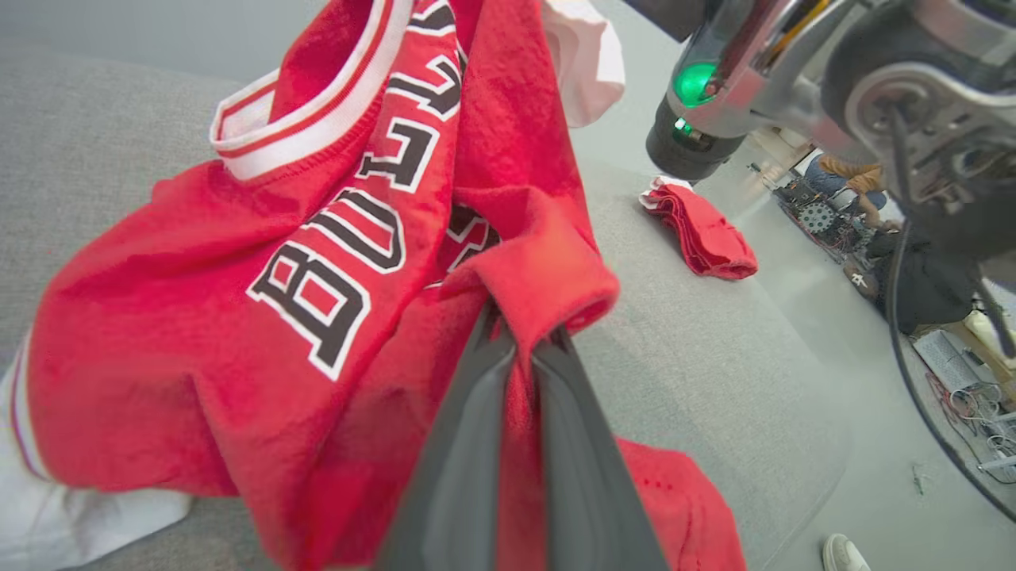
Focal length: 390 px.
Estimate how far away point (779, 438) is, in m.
0.356
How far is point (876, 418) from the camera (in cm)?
106.0
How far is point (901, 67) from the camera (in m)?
0.117
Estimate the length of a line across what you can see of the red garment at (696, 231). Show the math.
Real span: about 16.2 cm
Opposite edges: (653, 188), (742, 277)
Apparent span = sqrt((742 - 653)^2 + (277 - 188)^2) = 126 px
